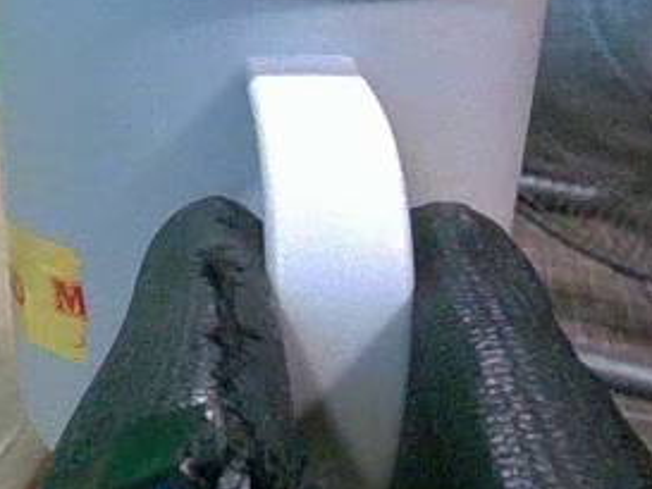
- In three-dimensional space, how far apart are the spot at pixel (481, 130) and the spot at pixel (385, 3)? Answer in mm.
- About 26 millimeters.
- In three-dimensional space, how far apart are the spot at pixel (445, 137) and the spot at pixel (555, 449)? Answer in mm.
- About 58 millimeters.
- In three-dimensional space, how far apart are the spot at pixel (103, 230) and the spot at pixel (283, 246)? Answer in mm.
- About 47 millimeters.
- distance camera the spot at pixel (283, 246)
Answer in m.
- Roughly 0.078 meters from the viewpoint.
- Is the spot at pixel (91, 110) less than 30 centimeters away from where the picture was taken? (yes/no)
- Yes
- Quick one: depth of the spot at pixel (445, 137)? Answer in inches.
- Approximately 4.5 inches.
